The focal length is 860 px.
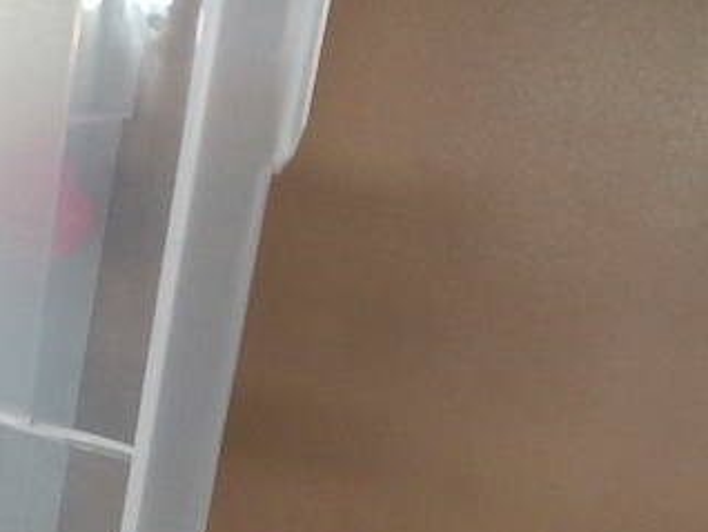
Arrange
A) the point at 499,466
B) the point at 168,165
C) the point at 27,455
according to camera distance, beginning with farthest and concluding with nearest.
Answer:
the point at 499,466 > the point at 168,165 > the point at 27,455

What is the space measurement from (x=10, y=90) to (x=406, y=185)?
0.453 ft

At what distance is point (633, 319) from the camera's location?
29.9 centimetres

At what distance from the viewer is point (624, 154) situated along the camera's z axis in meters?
0.29

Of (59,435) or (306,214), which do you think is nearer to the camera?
(59,435)

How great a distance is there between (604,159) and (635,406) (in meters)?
0.09

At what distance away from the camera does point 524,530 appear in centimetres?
31.3

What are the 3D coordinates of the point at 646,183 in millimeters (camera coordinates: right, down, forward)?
(95, -26, 293)

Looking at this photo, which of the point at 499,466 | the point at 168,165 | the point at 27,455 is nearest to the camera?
the point at 27,455

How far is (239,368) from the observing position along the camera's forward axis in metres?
0.32

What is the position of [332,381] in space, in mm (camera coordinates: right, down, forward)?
(-8, 43, 315)

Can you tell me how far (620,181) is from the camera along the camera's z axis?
11.57 inches

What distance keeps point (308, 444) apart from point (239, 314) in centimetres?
17.6

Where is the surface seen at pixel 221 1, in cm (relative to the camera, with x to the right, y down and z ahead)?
(-2.1, -4.2, 14.0)

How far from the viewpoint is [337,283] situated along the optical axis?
310mm

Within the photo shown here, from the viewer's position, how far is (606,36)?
0.29 m

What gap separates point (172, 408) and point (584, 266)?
0.619ft

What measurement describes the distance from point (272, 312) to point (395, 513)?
0.09m

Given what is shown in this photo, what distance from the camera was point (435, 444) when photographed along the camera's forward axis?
313 millimetres

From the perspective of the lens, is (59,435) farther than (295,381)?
No

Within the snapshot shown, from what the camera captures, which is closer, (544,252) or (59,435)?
(59,435)

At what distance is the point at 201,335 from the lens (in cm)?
14.8
